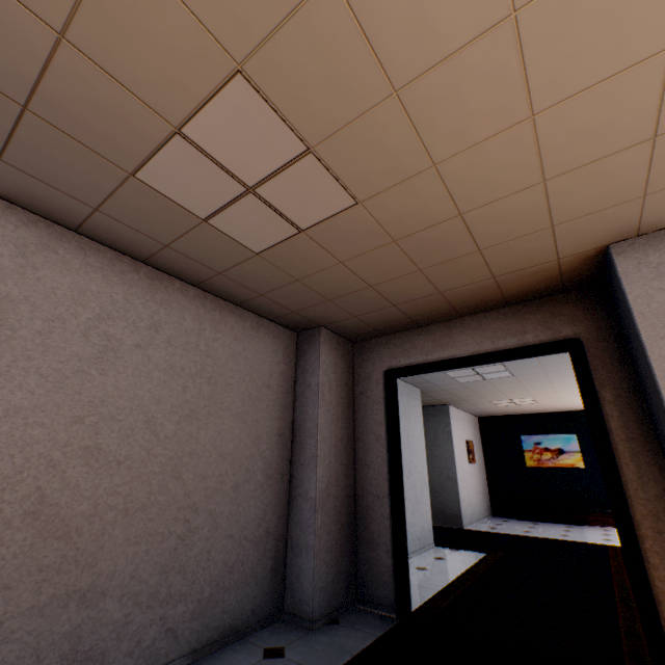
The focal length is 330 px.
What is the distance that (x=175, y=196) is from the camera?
216 centimetres

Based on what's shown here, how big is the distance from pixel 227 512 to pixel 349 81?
3.33 m

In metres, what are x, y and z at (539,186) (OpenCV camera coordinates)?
(1.28, -0.90, 2.06)

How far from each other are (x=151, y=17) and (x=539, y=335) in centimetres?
366

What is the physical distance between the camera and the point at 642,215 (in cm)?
228

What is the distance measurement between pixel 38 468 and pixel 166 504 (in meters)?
0.92

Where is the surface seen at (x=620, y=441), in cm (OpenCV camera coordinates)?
(237, 89, 273)

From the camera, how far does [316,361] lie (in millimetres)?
4016

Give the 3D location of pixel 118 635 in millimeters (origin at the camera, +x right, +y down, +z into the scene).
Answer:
(-1417, 2010, 2207)

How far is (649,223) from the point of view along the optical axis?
7.74ft

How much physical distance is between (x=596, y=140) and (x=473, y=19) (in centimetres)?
100

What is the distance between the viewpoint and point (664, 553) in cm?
241

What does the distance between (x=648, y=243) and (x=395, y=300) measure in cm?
199

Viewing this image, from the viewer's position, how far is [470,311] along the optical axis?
12.2ft

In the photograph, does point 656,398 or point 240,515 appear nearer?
point 656,398

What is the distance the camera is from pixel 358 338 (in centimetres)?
452

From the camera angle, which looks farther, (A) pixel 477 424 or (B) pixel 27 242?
(A) pixel 477 424

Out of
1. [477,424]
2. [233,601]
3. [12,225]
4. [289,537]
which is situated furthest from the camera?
[477,424]

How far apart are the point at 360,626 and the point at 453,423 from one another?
6.84 m

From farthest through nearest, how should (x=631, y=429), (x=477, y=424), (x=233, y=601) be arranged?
(x=477, y=424)
(x=233, y=601)
(x=631, y=429)

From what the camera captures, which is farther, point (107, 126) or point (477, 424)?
point (477, 424)

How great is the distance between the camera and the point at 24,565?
1926 mm

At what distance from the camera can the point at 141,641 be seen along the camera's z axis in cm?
230
